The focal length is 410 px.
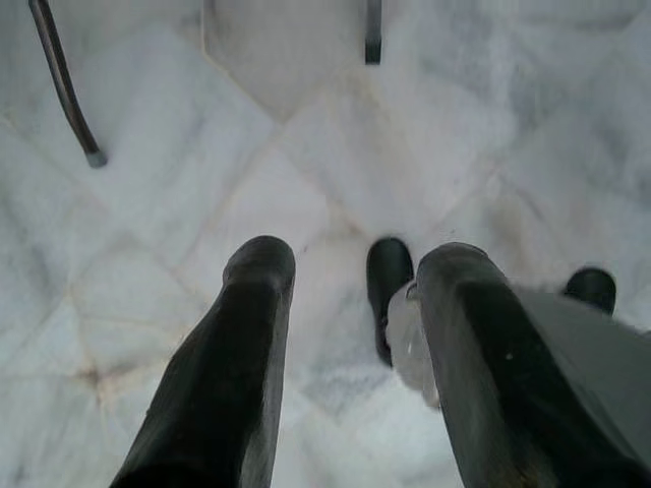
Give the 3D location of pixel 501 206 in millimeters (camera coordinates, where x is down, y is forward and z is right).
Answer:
(-56, 595, 260)

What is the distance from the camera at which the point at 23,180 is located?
630mm

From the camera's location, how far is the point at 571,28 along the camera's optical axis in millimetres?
576

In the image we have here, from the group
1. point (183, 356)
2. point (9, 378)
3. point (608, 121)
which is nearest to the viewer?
point (183, 356)

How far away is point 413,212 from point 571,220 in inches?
9.11

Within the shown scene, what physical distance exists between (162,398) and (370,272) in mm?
534

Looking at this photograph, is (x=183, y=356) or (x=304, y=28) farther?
(x=304, y=28)

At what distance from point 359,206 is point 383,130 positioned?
118mm

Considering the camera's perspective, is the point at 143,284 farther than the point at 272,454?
Yes

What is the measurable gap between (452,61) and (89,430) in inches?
31.52

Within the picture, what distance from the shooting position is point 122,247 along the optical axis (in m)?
0.625

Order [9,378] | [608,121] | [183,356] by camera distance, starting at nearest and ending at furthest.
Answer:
[183,356] < [608,121] < [9,378]

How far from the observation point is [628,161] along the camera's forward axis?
1.904 feet

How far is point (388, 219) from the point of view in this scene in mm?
602

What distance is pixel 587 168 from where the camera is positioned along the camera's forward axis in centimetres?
58.5

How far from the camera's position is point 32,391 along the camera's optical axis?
64.3 centimetres

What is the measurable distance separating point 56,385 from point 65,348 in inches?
2.51

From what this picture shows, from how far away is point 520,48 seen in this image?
0.582m

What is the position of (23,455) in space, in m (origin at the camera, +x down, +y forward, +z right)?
(0.342, 0.648, -0.490)

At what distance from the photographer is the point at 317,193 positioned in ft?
1.986

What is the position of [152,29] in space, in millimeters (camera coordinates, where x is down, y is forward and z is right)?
(-327, 606, -264)

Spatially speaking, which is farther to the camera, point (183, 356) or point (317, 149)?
point (317, 149)

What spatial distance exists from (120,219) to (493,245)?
1.867 ft
